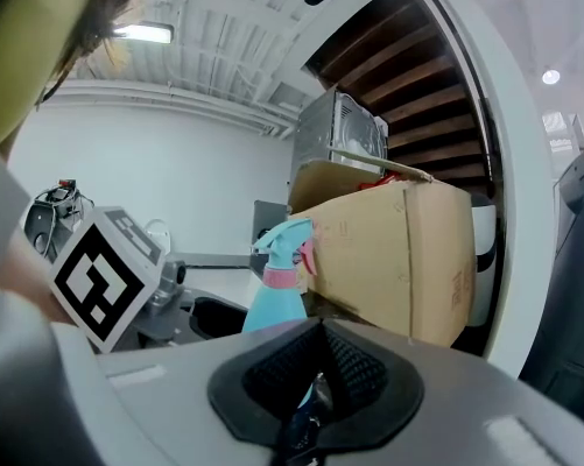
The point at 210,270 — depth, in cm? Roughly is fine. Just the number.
73
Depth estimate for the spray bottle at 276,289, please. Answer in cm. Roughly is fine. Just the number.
16
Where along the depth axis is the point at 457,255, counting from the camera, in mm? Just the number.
291
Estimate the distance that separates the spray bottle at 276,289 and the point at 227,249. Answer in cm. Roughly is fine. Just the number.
256
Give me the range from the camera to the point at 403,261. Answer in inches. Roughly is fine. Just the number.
10
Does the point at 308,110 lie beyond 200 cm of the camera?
no
